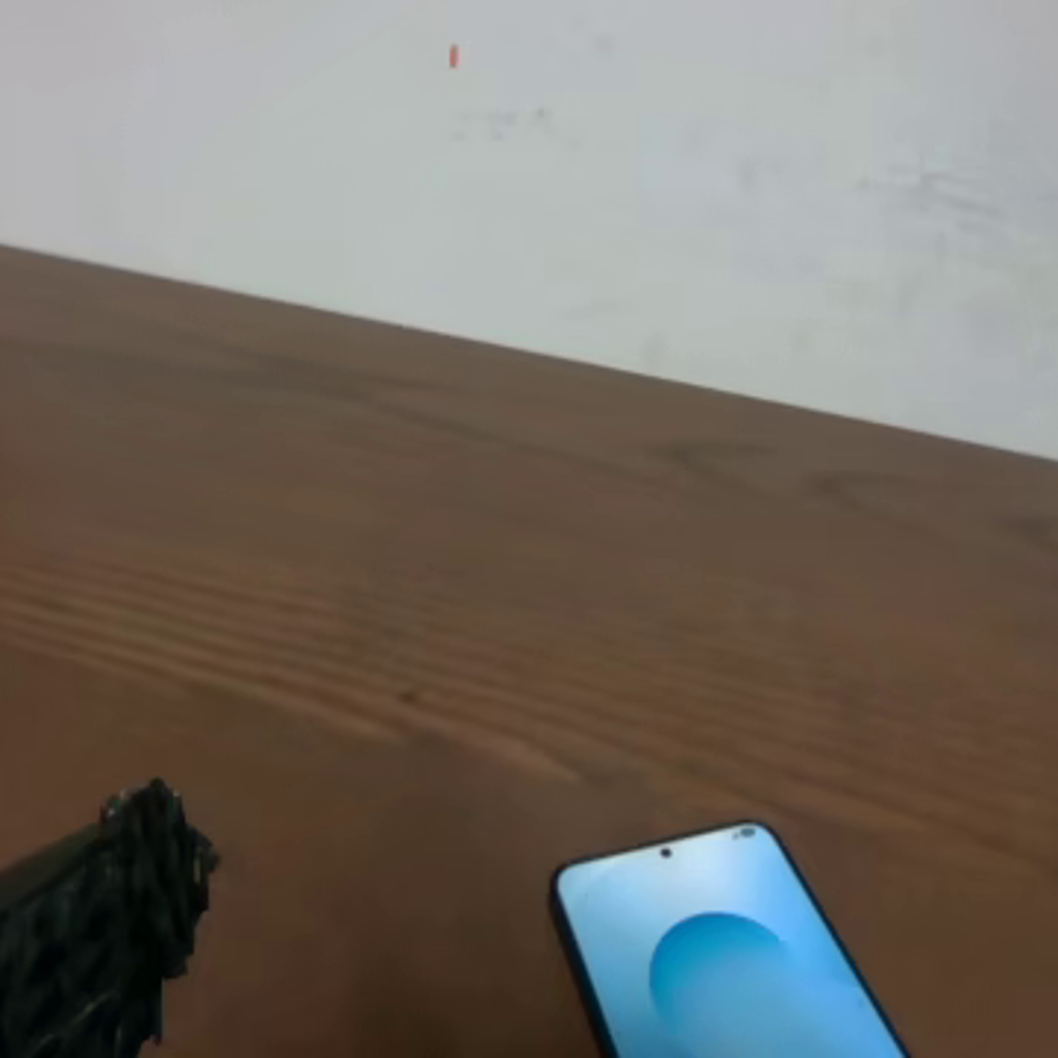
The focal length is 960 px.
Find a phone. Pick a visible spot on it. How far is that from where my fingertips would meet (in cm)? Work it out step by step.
Where the fingertips would meet: at (635, 868), depth ≈ 9.5 cm
Phone: at (712, 968), depth ≈ 25.8 cm
Forward = object depth − fingertip depth = 25.8 − 9.5 = 16.3 cm
Right of the fingertips ≈ 1.9 cm
Down from the fingertips ≈ 8.5 cm
Distance = √(forward² + right² + down²) = √(16.3² + 1.9² + 8.5²) = 18.5 cm
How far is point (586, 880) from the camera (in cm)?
27.6
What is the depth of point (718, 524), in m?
0.475
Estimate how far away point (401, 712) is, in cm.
33.2
